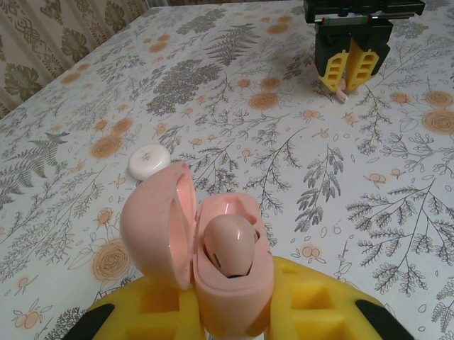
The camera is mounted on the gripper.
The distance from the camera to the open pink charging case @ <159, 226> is 6.1 centimeters.
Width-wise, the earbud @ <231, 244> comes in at 1.3 centimeters.
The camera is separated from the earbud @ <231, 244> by 6.5 centimeters.
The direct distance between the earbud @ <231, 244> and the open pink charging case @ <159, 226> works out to 1.7 centimeters.
